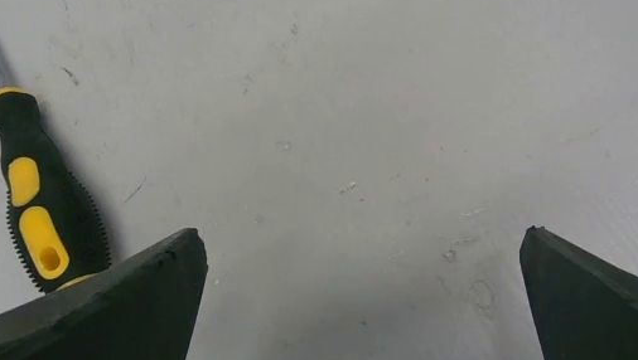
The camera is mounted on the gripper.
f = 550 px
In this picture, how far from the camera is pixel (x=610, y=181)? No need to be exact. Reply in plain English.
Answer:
The camera is separated from pixel (x=610, y=181) by 19 centimetres.
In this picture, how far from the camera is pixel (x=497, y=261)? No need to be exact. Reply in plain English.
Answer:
The camera is separated from pixel (x=497, y=261) by 19 centimetres.
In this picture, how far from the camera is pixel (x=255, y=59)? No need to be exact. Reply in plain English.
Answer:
The camera is separated from pixel (x=255, y=59) by 24 centimetres.
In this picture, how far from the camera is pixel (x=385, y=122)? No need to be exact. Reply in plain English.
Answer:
The camera is separated from pixel (x=385, y=122) by 22 centimetres.
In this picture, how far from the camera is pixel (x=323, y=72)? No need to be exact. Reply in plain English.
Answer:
The camera is separated from pixel (x=323, y=72) by 23 centimetres.
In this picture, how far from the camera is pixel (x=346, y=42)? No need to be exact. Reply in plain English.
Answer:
The camera is separated from pixel (x=346, y=42) by 23 centimetres.
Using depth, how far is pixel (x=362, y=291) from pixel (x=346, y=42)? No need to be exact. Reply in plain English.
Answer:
The distance from pixel (x=362, y=291) to pixel (x=346, y=42) is 10 centimetres.
